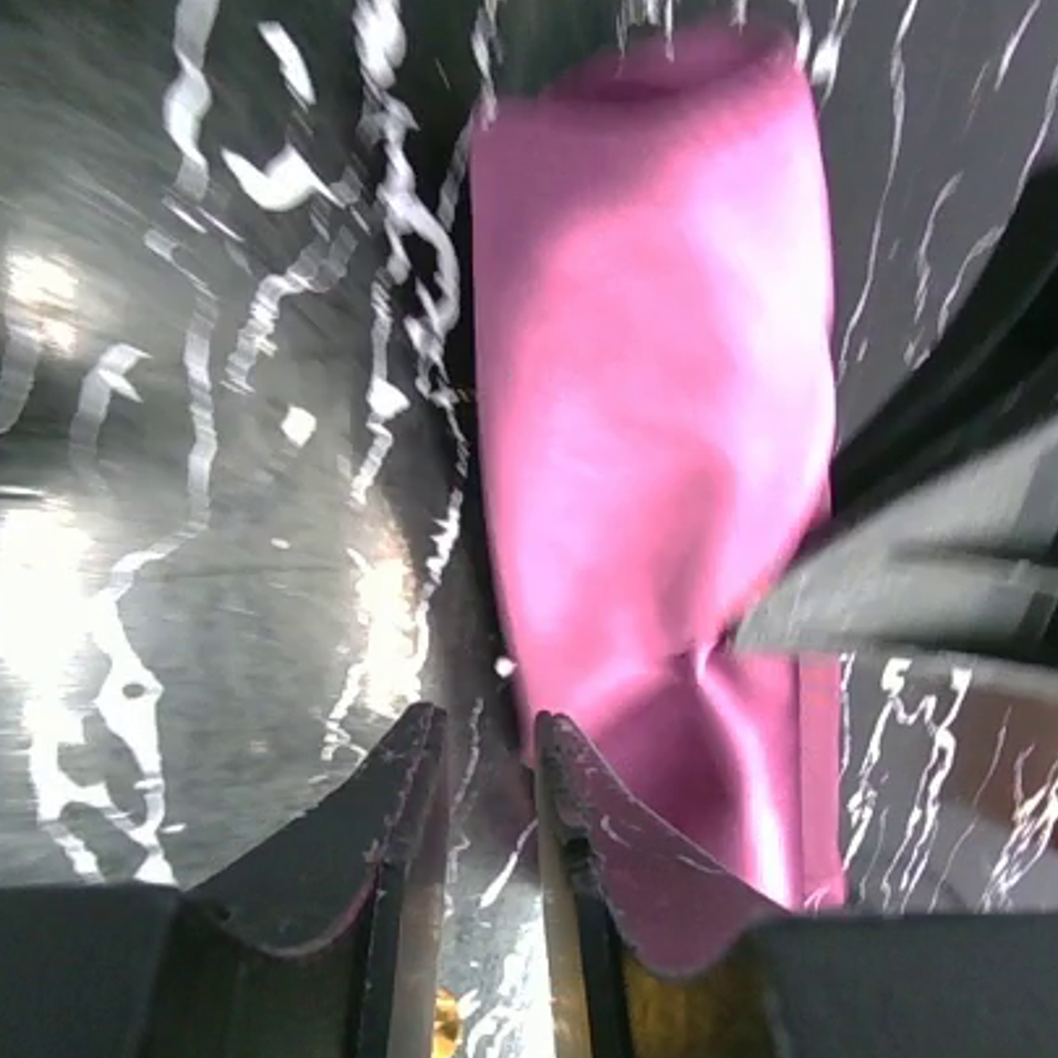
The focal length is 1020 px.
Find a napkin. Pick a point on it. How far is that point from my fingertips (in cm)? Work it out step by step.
Where the fingertips would meet: at (497, 732), depth ≈ 14.9 cm
Napkin: at (651, 408), depth ≈ 19.0 cm
Forward = object depth - fingertip depth = 19.0 - 14.9 = 4.1 cm
Right of the fingertips ≈ 2.8 cm
Down from the fingertips ≈ -5.5 cm
Distance = √(forward² + right² + down²) = √(4.1² + 2.8² + (-5.5)²) = 7.4 cm
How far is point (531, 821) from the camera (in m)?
0.301
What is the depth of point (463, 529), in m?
0.248
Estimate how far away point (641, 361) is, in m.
0.187
